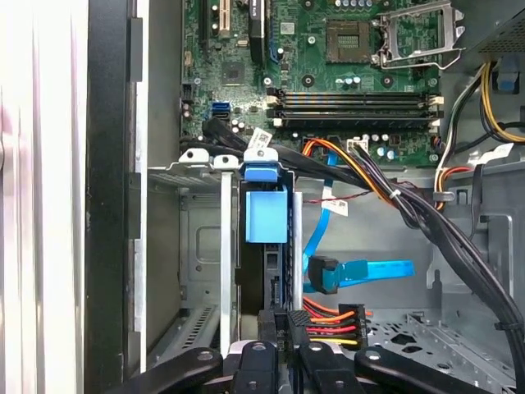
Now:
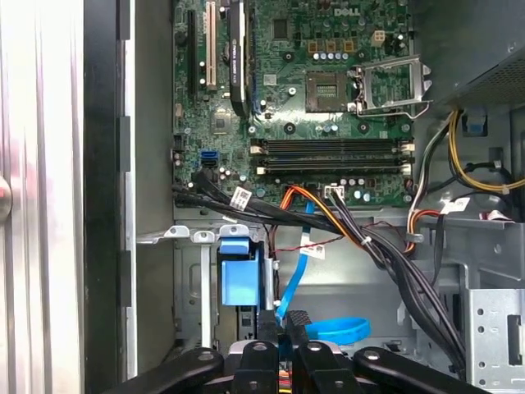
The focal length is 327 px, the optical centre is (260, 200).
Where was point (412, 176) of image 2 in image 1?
[439, 133]
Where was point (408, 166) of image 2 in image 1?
[438, 120]
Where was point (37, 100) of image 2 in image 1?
[32, 48]
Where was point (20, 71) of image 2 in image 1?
[14, 16]
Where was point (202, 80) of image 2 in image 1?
[214, 26]
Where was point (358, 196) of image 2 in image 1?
[381, 153]
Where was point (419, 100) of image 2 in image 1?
[450, 48]
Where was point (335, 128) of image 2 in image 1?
[357, 80]
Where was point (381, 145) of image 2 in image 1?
[406, 99]
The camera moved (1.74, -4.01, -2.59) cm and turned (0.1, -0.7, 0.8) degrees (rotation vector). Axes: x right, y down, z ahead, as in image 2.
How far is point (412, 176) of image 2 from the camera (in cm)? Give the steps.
Same point in image 1: (439, 133)
Lens distortion: small
Corrected for the turn = (439, 133) rotated by (-0.1, 0.7, -0.8) degrees = (443, 131)
Parallax in y = 131 - 176 = -45 px
Pixels from centre = 131 - 200 = -69 px
Depth = (focal length · move down - pixels from centre · move ahead) / parallax = (327 · (-4.01) - (-69) · (-2.59)) / (-45) = (-1311.27 - 178.71) / (-45) = -1489.98 / (-45) = 33.1 cm
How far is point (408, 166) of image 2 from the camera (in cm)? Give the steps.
Same point in image 1: (438, 120)
Lens distortion: small
Corrected for the turn = (438, 120) rotated by (-0.1, 0.7, -0.8) degrees = (442, 118)
Parallax in y = 118 - 166 = -48 px
Pixels from centre = 118 - 200 = -82 px
Depth = (focal length · move down - pixels from centre · move ahead) / parallax = (327 · (-4.01) - (-82) · (-2.59)) / (-48) = (-1311.27 - 212.38) / (-48) = -1523.65 / (-48) = 31.7 cm
